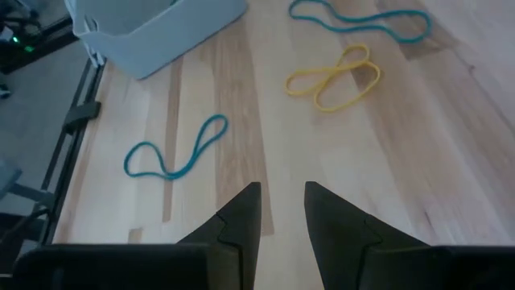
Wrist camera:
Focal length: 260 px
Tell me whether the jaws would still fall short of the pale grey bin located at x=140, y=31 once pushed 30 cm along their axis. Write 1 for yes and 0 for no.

0

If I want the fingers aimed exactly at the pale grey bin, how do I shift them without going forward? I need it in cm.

14.1 cm to the left / 7.4 cm up

